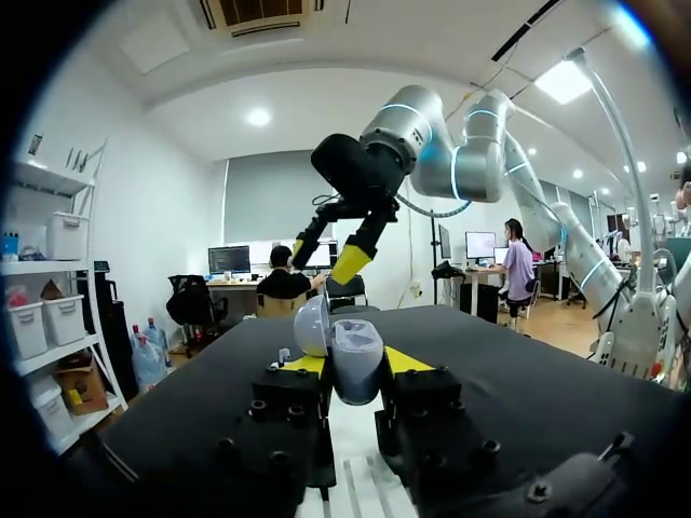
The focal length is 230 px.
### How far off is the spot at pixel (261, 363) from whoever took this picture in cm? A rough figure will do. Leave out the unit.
35

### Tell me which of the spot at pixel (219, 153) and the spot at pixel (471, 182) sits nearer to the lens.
spot at pixel (471, 182)

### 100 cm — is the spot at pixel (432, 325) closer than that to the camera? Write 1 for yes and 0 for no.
1

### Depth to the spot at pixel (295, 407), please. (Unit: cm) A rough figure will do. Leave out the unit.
7

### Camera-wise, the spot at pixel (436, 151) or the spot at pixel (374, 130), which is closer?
spot at pixel (374, 130)

